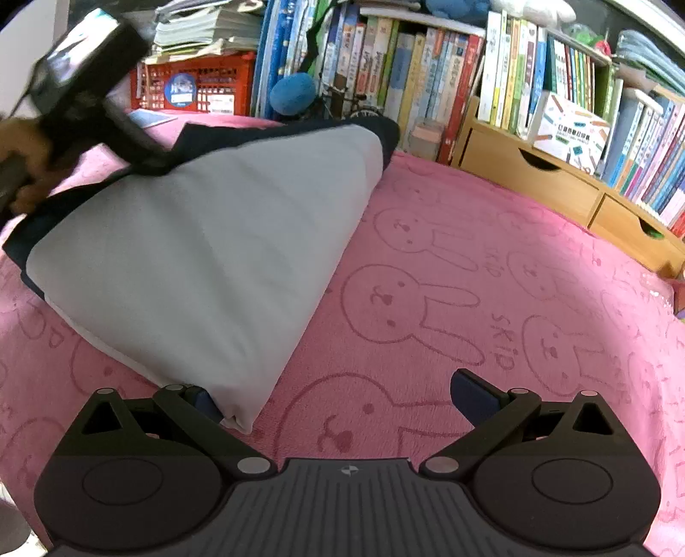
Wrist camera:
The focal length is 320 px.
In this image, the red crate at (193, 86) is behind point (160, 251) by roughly 33 centimetres.
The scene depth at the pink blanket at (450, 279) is 25 centimetres.
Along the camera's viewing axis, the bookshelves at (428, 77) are 41 centimetres out.
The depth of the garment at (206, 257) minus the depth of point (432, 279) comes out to -10 centimetres.
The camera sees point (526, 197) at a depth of 42 centimetres.
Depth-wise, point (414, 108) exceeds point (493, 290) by 20 centimetres.
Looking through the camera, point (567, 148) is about 36 centimetres away.
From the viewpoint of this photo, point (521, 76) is 37 centimetres away.
